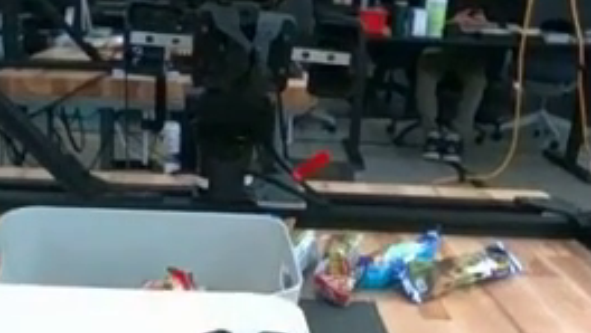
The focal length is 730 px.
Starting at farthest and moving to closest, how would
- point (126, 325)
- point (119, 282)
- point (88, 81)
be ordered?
point (88, 81) > point (119, 282) > point (126, 325)

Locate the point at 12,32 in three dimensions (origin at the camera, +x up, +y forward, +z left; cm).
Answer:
(36.4, 193.4, 76.5)

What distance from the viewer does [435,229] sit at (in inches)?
30.43

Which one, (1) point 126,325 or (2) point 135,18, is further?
(2) point 135,18

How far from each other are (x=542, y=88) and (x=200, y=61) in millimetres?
4504

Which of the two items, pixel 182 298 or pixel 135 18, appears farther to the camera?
pixel 135 18

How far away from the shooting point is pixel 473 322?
571mm

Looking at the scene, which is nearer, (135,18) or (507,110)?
(135,18)

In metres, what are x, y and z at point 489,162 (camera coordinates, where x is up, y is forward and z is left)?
(0.013, 4.614, -1.145)

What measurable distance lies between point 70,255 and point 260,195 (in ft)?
0.96

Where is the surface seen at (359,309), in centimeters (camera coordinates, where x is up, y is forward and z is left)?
(-11.2, 57.3, -4.9)

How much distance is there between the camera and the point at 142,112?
171.7cm

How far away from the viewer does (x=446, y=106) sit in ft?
15.40

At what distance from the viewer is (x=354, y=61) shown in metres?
0.60

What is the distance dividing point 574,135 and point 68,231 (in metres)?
4.52

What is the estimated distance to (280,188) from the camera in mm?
786

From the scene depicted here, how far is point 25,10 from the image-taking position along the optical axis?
1.91 meters

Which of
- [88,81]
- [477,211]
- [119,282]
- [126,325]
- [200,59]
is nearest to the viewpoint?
[126,325]

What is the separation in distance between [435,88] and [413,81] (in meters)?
0.14

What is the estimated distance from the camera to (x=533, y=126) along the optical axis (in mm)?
4863

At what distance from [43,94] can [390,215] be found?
117.2 centimetres

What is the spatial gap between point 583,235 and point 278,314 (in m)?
0.49

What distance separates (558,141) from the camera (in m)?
4.82
